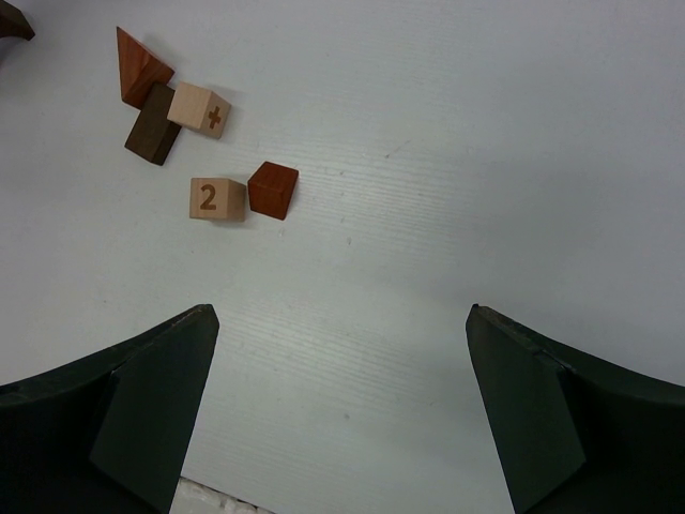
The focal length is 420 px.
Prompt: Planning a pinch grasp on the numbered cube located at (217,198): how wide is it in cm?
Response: 3.9 centimetres

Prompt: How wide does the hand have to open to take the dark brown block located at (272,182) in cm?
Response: 3.3 centimetres

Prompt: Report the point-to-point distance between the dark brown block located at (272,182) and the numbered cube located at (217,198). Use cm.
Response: 4.1 centimetres

